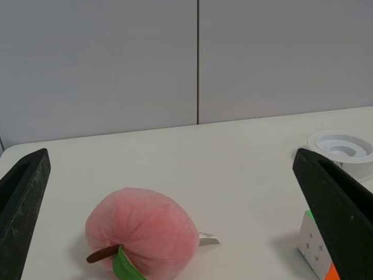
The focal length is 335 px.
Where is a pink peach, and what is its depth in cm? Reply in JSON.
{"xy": [142, 235], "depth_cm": 32.4}
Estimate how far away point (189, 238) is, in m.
0.34
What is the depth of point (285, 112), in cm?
69.2
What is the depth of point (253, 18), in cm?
58.7
